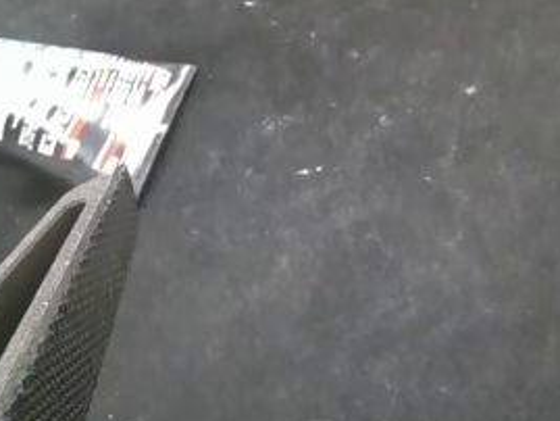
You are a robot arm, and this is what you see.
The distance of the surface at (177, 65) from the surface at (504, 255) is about 17.4 centimeters.
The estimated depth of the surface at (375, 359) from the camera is 22.6 centimeters.
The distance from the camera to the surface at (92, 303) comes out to 10.8 centimeters.
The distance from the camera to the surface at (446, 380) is 21.6 centimeters.
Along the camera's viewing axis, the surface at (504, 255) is 23.1 centimeters out.
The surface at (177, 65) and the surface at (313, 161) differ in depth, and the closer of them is the surface at (313, 161).
